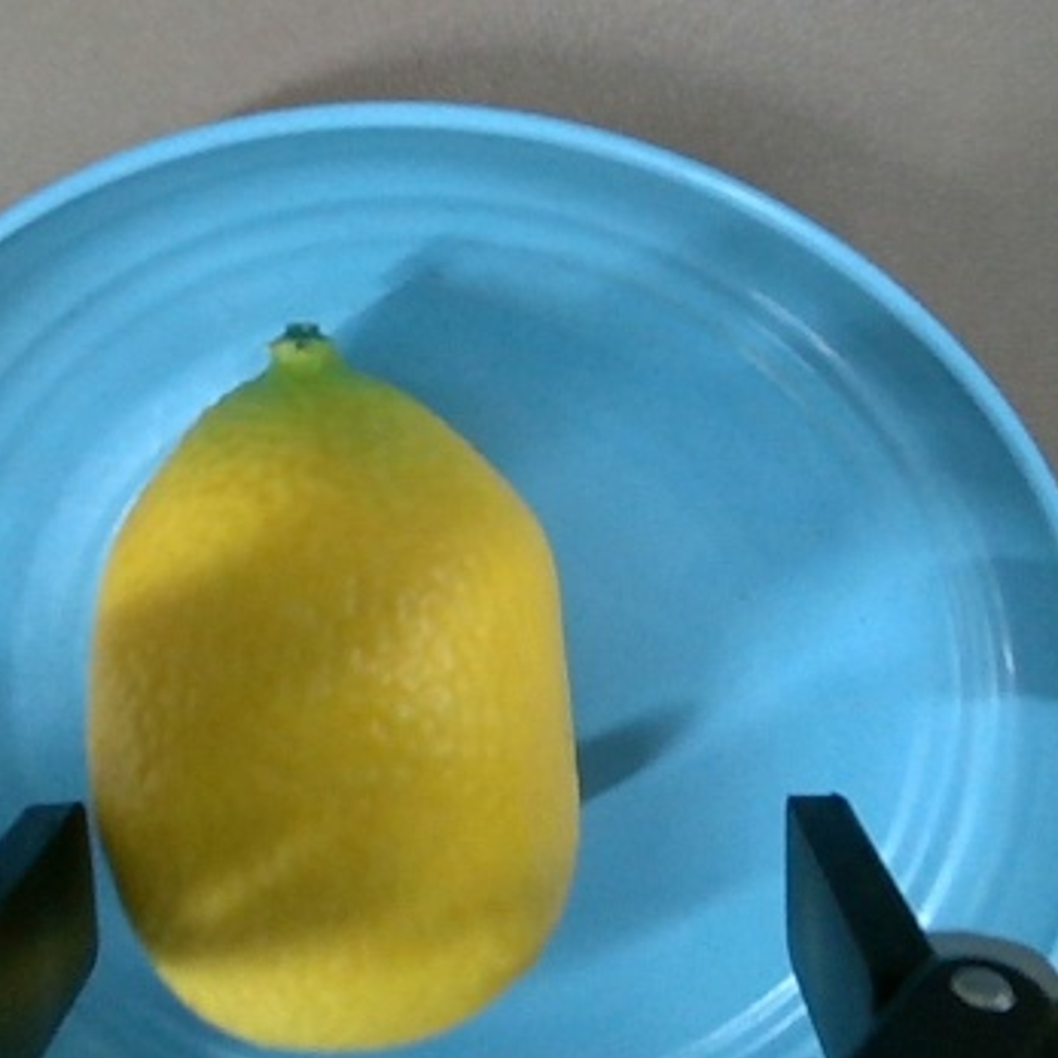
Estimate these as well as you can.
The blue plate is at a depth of 172 mm.
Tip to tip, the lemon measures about 82 mm.
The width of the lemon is 56 mm.
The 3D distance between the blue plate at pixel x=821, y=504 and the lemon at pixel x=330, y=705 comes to 82 mm.
